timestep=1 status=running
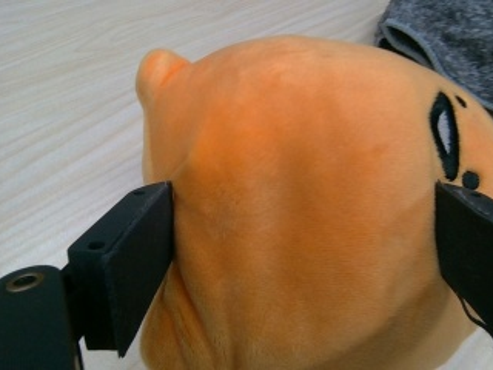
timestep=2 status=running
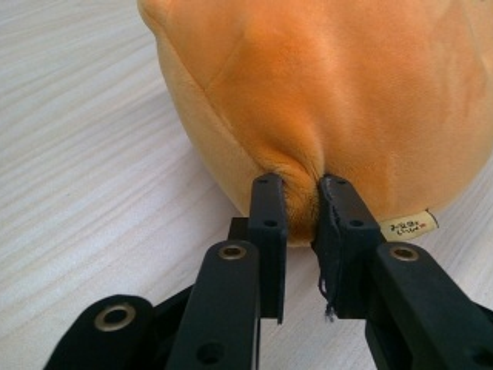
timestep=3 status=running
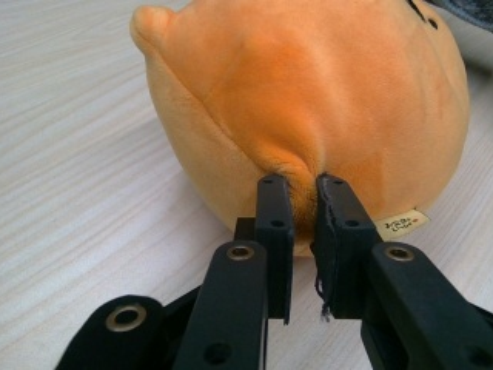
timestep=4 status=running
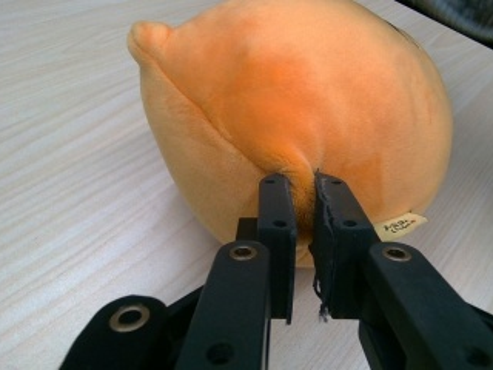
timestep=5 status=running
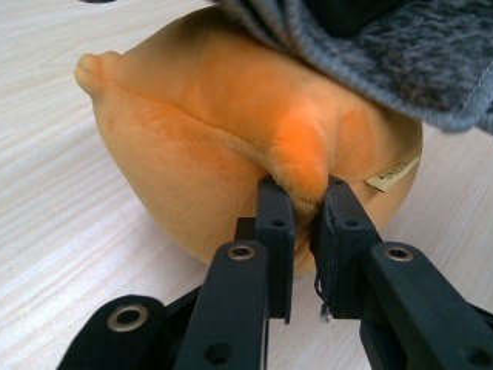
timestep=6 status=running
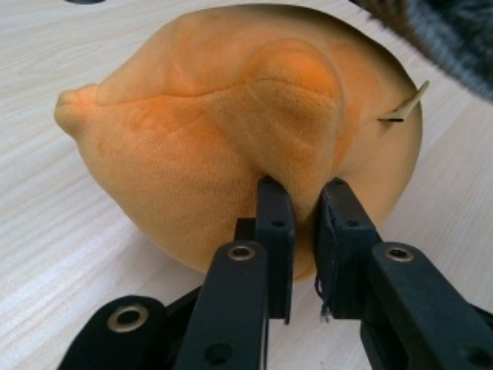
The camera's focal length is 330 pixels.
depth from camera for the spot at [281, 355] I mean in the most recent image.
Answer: 156 millimeters
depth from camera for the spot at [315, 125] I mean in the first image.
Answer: 95 millimeters
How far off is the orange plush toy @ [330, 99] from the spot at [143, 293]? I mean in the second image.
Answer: 108 millimeters
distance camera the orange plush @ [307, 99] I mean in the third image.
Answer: 93 millimeters
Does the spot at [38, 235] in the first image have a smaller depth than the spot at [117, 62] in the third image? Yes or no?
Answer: Yes
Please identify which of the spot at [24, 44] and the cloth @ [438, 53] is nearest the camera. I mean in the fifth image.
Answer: The cloth @ [438, 53]
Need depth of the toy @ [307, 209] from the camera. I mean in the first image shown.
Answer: 82 millimeters
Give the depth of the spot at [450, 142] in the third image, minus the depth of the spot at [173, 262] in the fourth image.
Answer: -60 millimeters
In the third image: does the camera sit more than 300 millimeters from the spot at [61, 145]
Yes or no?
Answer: No
